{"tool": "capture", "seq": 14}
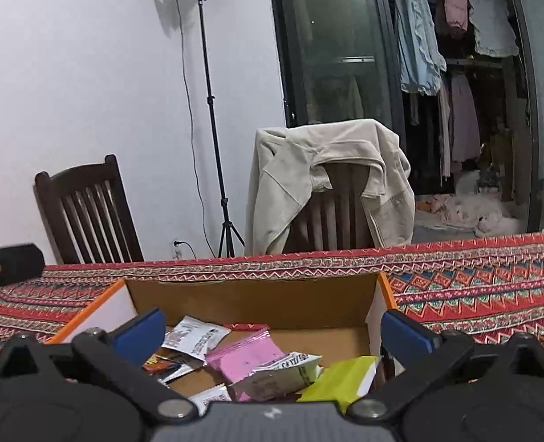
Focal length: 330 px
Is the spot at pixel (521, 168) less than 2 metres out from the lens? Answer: No.
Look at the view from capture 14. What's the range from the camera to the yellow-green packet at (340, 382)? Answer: That's 0.19 metres.
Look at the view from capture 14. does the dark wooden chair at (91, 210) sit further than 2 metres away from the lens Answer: No.
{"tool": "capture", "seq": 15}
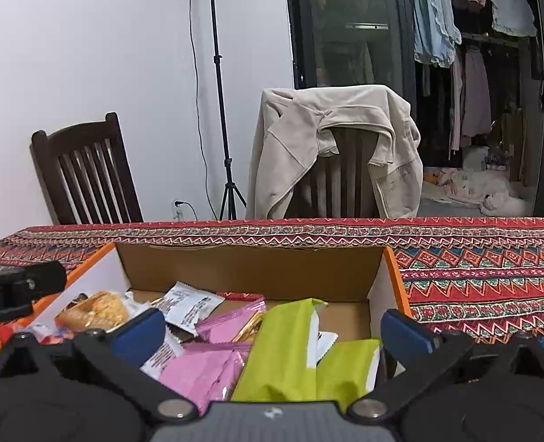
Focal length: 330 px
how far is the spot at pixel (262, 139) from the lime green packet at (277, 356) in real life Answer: About 0.98 metres apart.
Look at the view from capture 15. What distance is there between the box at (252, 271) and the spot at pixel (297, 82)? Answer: About 1.62 metres.
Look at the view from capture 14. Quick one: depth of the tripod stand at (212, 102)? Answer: 1.67 metres.
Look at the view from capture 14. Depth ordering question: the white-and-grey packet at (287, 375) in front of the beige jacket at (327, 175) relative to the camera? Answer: Yes.
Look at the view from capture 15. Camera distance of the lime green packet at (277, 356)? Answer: It's about 0.18 metres away.
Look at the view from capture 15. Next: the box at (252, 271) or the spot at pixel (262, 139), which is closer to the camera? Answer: That would be the box at (252, 271).
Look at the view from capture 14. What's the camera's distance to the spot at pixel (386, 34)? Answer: Estimated at 1.64 metres.
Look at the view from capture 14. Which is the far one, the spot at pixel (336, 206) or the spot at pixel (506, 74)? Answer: Farther: the spot at pixel (506, 74)
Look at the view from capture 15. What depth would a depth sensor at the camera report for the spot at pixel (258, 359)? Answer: It's about 0.18 metres away.
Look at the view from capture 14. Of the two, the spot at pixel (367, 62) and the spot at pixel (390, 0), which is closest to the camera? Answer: Looks like the spot at pixel (367, 62).
